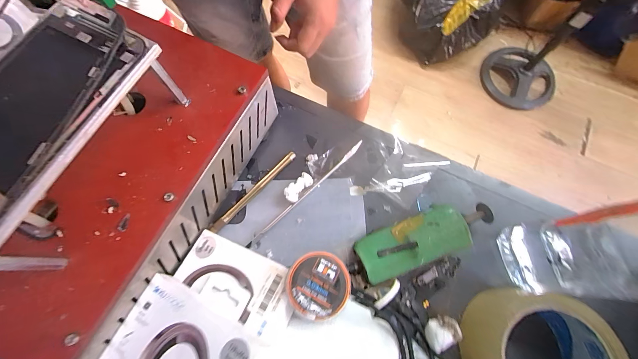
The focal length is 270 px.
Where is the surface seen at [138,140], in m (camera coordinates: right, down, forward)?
(-0.138, -0.030, 0.209)

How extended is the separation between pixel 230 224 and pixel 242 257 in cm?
5.4

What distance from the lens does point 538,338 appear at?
0.255 meters

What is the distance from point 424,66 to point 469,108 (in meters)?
0.282

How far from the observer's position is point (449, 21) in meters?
1.110

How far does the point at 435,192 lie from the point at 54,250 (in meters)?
0.316

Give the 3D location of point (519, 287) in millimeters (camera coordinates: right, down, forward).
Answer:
(177, 95, 241)

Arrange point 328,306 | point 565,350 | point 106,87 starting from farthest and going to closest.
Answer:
point 565,350
point 328,306
point 106,87

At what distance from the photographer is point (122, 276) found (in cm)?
18.1

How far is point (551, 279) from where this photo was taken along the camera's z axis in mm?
224

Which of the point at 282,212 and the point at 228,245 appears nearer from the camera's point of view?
the point at 228,245

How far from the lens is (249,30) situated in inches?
23.79

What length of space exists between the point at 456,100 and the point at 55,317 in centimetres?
140.1

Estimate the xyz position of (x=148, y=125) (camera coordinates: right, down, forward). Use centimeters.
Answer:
(-13.4, -4.2, 21.4)

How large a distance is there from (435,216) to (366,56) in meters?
0.469

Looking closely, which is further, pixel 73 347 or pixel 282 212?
pixel 282 212

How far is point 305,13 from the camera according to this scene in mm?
387

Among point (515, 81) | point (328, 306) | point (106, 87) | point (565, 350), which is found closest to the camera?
point (106, 87)

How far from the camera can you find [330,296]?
20.2cm

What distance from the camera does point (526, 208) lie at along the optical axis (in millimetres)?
268

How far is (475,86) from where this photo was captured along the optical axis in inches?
48.20

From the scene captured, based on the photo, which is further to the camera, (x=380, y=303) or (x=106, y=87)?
(x=380, y=303)

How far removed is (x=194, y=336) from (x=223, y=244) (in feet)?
0.244
